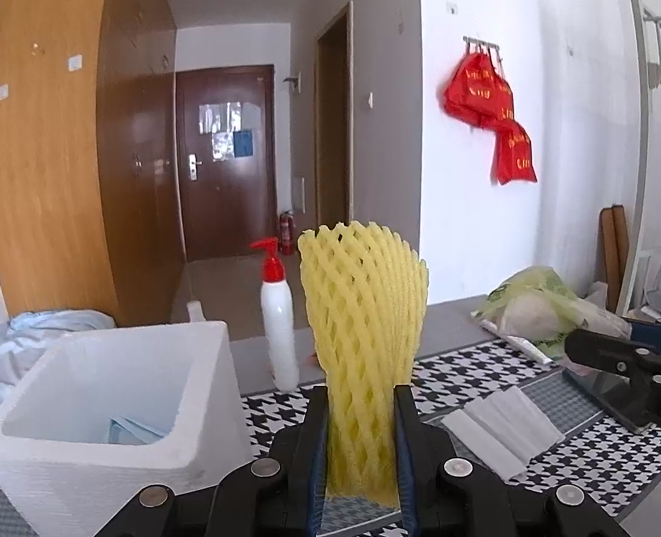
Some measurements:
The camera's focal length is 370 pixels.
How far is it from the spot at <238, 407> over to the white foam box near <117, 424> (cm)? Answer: Somewhere around 12.0 centimeters.
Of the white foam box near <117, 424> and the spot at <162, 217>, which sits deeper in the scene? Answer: the spot at <162, 217>
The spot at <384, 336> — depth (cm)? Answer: Somewhere near 12.3 centimeters.
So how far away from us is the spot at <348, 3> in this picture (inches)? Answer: 74.2 inches.
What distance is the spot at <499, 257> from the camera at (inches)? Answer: About 66.6 inches from the camera.
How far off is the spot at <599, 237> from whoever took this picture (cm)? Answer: 191.5 centimeters or so.
